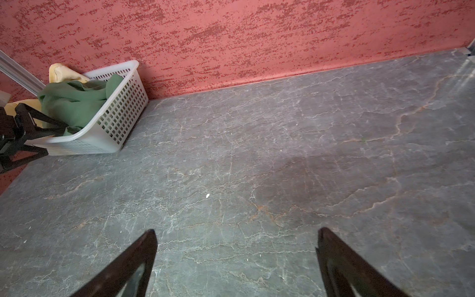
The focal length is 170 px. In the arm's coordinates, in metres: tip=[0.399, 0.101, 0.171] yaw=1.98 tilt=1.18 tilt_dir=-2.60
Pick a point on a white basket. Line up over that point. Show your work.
White basket: at (101, 137)
Spot straight below the gripper: (272, 270)
Offset right in the image ≈ -0.326 m
Offset up in the image ≈ 0.219 m
Image right, in the arm's axes = (cos(yaw), sin(yaw)) = (cos(1.98), sin(1.98)) = (-0.398, 0.917)
Image up, in the arm's axes = (-sin(yaw), cos(yaw)) = (-0.917, -0.398)
Move = offset right * image right + offset up * image up = -0.326 * (-0.398, 0.917) + 0.219 * (-0.917, -0.398) = (-0.071, -0.386) m
New position = tip + move = (0.399, 0.101) + (-0.071, -0.386) = (0.328, -0.285) m
Distance to move = sqrt((-0.071)^2 + (-0.386)^2) = 0.392 m
Lined up before moving (within 0.02 m)? 0.392 >= 0.02, so no
